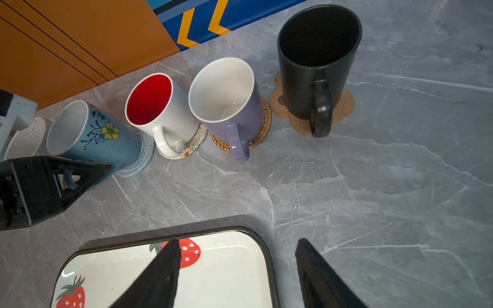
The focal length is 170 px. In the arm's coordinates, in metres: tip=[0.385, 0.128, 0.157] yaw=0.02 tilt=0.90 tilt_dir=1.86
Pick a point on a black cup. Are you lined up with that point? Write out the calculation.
Black cup: at (319, 39)
Spot straight below the gripper: (275, 234)
Offset right in the picture ~ 0.080 m
Offset up in the picture ~ 0.209 m
Picture right, in the arm's axes = (cos(yaw), sin(yaw)) = (cos(0.02), sin(0.02)) = (1.000, 0.020)
Picture up, in the arm's axes = (-sin(yaw), cos(yaw)) = (-0.020, 1.000)
Move = offset right * picture right + offset up * picture up = 0.080 * (1.000, 0.020) + 0.209 * (-0.020, 1.000) = (0.076, 0.211) m
Goal = tip + move = (0.385, 0.128) + (0.076, 0.211) = (0.461, 0.339) m
Distance to move = sqrt(0.076**2 + 0.211**2) = 0.224 m
Lined up (within 0.02 m)? 0.224 >= 0.02, so no
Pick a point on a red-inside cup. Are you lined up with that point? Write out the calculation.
Red-inside cup: at (151, 94)
Spot straight below the gripper: (275, 234)
Offset right in the picture ~ -0.172 m
Offset up in the picture ~ 0.192 m
Picture right, in the arm's axes = (cos(yaw), sin(yaw)) = (cos(0.02), sin(0.02)) = (1.000, 0.020)
Picture up, in the arm's axes = (-sin(yaw), cos(yaw)) = (-0.020, 1.000)
Move = offset right * picture right + offset up * picture up = -0.172 * (1.000, 0.020) + 0.192 * (-0.020, 1.000) = (-0.176, 0.189) m
Goal = tip + move = (0.385, 0.128) + (-0.176, 0.189) = (0.209, 0.317) m
Distance to move = sqrt((-0.176)**2 + 0.189**2) = 0.258 m
Lined up (within 0.02 m)? 0.258 >= 0.02, so no
